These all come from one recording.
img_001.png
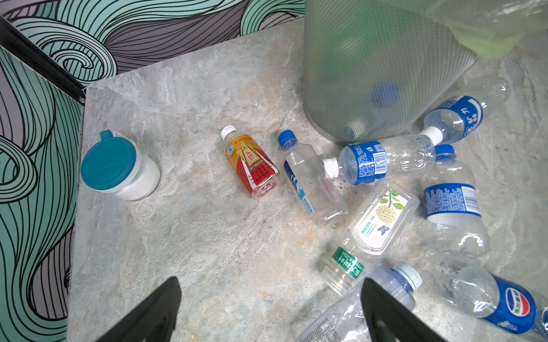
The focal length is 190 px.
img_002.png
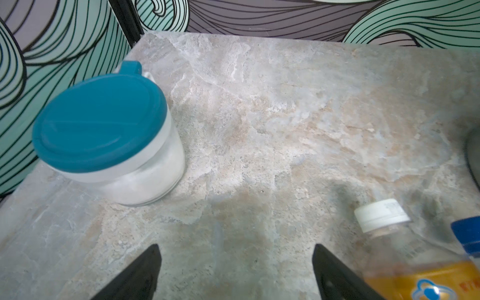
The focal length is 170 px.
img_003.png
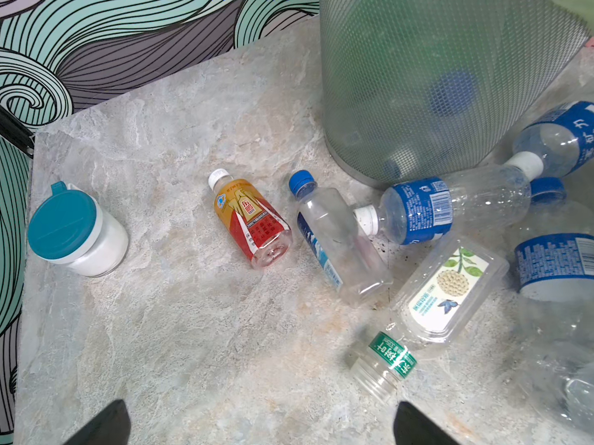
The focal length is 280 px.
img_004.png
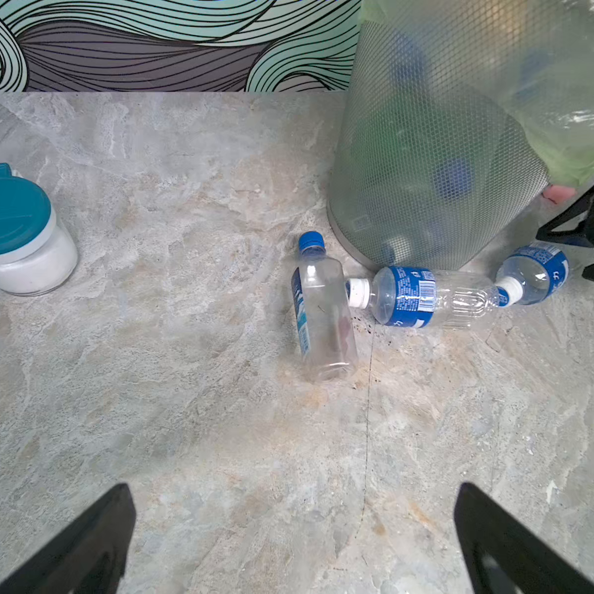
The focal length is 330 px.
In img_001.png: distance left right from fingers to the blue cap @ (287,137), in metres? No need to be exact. right by 0.03
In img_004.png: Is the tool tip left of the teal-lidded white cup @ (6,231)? No.
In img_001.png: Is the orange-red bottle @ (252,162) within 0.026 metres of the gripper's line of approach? No.
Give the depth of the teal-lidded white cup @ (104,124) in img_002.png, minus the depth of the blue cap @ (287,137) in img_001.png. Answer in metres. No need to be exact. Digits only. -0.22
